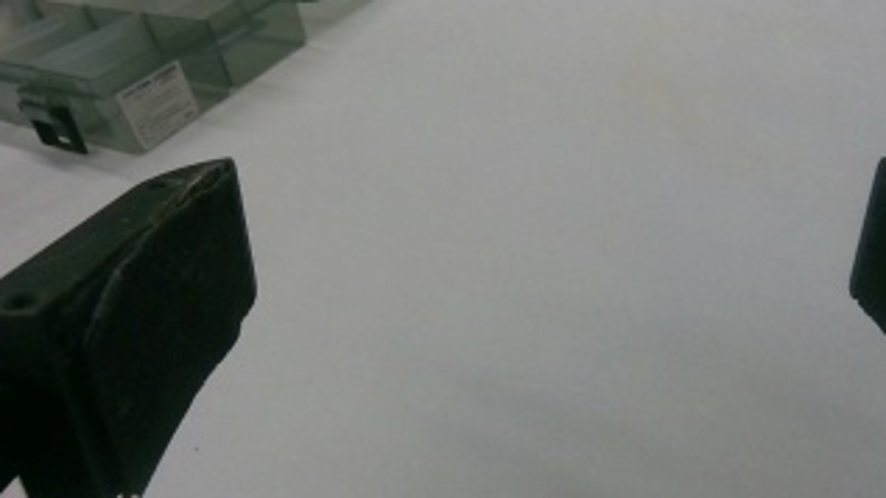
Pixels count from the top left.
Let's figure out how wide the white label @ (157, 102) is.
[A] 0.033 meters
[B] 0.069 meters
A

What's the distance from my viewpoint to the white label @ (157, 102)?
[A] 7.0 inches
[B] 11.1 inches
B

